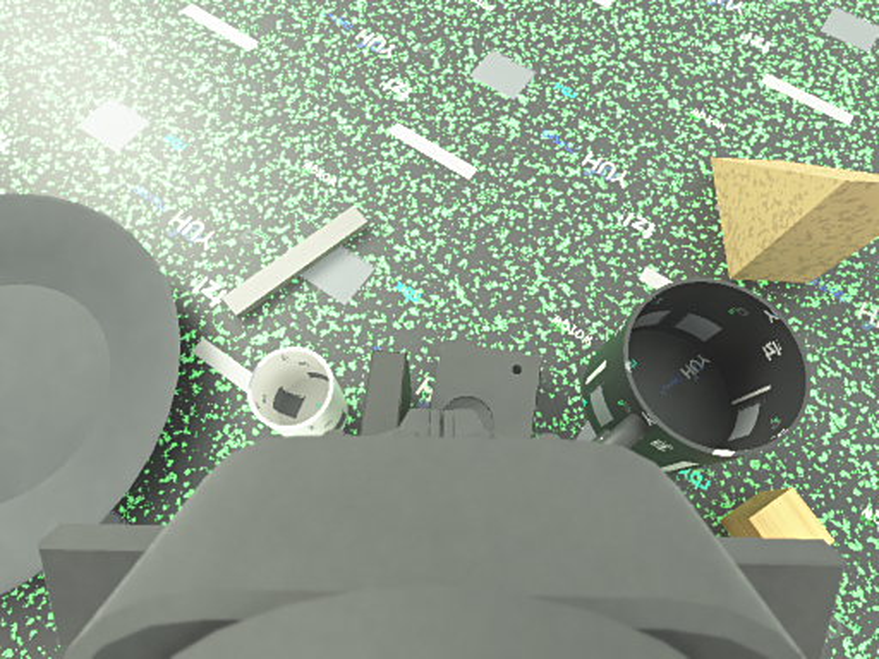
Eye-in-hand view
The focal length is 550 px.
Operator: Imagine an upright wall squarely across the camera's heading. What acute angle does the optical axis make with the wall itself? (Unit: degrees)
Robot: 21°.
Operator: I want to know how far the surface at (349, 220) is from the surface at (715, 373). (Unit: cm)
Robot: 21 cm.
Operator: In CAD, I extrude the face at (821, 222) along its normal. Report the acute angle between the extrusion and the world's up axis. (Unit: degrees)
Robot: 90°.
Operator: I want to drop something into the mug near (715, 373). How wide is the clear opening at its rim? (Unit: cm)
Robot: 7 cm.
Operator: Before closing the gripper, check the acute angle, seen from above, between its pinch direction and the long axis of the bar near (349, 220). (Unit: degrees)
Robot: 42°.
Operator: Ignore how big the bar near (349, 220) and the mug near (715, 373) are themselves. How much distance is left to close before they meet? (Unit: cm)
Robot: 15 cm.
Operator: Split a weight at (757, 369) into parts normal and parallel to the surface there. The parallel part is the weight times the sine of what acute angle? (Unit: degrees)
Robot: 90°.
